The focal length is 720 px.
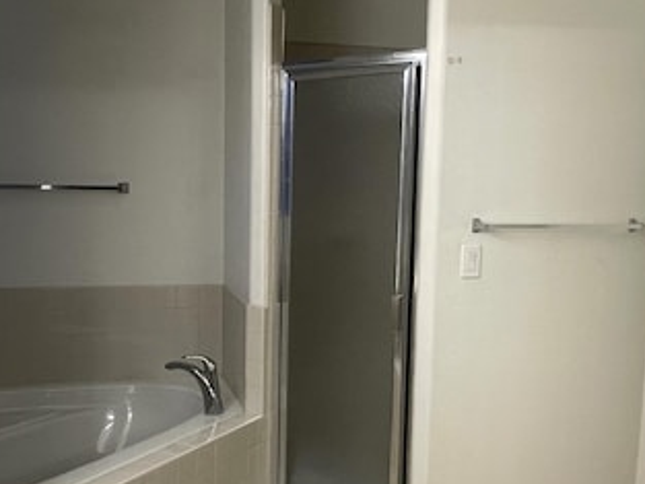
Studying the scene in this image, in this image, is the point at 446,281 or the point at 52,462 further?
the point at 52,462

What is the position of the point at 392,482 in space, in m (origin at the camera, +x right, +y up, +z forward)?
(0.26, -0.89, 2.64)

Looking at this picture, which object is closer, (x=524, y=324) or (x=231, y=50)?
(x=524, y=324)

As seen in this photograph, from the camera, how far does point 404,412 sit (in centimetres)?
260

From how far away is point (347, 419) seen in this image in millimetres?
2760

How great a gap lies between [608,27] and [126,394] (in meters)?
2.42

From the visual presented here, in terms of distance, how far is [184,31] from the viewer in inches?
127

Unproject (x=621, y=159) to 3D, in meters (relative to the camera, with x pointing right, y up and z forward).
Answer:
(1.02, 0.28, 2.56)

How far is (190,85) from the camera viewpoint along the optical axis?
3.26 metres

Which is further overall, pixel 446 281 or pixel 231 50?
pixel 231 50

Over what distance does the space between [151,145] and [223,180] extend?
357mm

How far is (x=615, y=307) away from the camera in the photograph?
2611mm

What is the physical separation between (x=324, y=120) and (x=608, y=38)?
100 cm

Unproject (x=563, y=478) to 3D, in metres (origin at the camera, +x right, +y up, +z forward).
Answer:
(0.87, -0.86, 2.62)

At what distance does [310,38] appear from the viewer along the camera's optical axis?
3.41 m

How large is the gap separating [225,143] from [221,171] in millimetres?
133

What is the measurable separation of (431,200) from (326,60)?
674 millimetres

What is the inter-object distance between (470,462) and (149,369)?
1.53 m

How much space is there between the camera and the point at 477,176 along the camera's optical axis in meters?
2.44

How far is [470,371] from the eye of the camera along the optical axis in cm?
249

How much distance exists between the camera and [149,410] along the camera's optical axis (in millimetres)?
3195
